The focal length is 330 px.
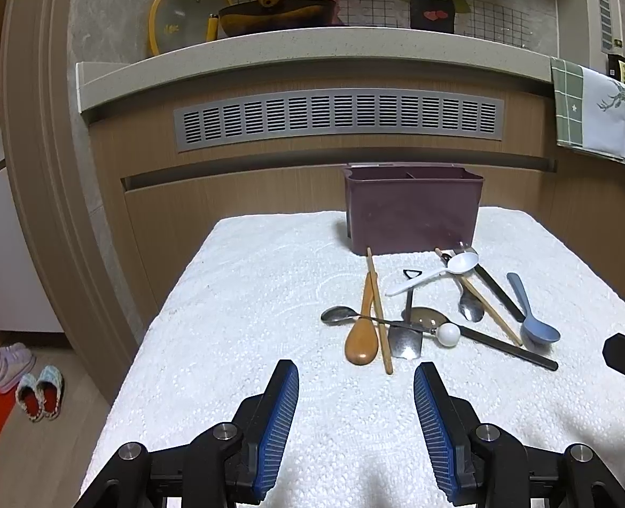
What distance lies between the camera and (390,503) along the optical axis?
0.501 feet

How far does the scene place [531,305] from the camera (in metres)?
0.30

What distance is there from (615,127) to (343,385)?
752mm

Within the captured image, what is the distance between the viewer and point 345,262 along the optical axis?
0.42 metres

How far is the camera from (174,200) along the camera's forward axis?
0.59 m

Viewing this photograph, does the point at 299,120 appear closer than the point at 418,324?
No

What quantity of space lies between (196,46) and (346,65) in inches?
9.94

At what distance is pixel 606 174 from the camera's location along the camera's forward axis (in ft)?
1.69

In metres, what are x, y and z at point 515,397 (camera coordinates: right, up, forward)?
(0.160, -0.113, 0.207)

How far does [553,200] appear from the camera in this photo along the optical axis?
557 mm

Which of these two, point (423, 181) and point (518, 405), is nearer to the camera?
point (518, 405)

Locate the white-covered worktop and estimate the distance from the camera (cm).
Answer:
(257, 306), 35.2 cm

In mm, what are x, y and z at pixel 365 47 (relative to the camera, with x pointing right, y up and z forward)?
(72, 330, 442)

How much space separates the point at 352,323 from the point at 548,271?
0.946 feet

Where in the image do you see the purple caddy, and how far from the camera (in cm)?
[412, 210], 40.7 cm

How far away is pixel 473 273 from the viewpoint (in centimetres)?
37.5

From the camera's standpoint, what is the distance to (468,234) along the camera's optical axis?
429mm

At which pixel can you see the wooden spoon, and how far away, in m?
(362,333), 0.290 m

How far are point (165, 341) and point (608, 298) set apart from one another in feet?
1.75

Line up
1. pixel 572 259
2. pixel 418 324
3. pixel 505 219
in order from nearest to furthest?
pixel 418 324
pixel 572 259
pixel 505 219
